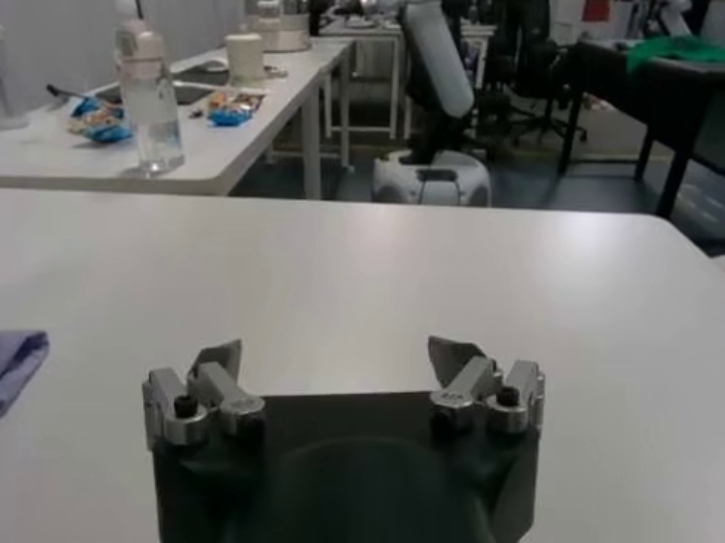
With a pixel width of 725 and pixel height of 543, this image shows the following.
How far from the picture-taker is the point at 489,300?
447 millimetres

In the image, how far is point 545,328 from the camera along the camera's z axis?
1.350ft

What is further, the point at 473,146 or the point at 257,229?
the point at 473,146

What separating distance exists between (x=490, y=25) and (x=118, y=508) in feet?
12.964

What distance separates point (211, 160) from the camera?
789mm

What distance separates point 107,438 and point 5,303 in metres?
0.221

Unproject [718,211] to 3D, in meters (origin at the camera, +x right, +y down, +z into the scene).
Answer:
(1.851, -0.311, 2.587)

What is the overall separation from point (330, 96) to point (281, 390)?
3.801 metres

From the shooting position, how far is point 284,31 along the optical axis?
2037 millimetres

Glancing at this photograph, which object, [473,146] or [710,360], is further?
[473,146]

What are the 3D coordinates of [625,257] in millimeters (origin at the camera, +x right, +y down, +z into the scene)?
(276, -15, 521)

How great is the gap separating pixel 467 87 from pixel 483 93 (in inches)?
50.67

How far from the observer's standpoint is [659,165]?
3.219m

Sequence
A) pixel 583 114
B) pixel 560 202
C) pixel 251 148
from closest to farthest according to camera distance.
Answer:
pixel 251 148 → pixel 560 202 → pixel 583 114

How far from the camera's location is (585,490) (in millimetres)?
282

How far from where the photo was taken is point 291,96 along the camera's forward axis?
4.128 feet

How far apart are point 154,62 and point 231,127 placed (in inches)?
11.66

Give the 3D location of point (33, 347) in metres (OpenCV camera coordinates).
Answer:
(-0.260, 0.060, 0.375)

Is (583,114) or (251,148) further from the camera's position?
(583,114)

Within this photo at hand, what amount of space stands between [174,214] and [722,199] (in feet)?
10.092

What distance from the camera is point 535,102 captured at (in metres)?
3.926

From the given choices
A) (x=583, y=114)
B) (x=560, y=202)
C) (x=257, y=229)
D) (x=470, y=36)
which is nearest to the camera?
(x=257, y=229)

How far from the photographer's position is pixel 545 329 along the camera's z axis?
41.1cm
